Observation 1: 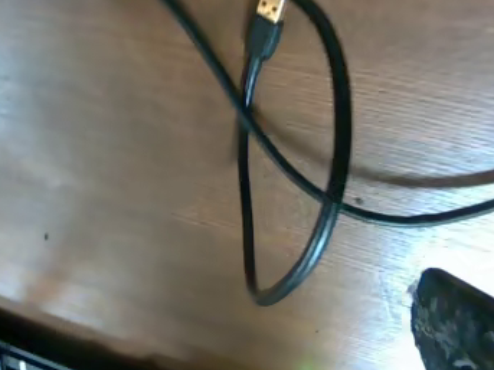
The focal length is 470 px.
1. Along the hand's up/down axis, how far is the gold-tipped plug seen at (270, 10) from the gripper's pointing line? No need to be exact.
Estimate: 27 millimeters up.
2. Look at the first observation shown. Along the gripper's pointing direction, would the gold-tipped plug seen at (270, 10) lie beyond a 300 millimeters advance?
no
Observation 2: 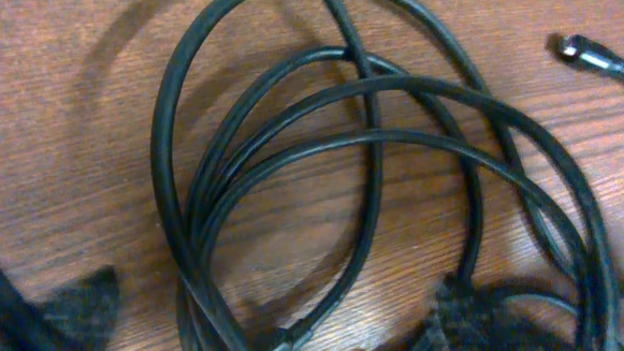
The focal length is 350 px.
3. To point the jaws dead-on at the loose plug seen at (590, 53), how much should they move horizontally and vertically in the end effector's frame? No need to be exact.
Shift it 159 millimeters right and 45 millimeters up.
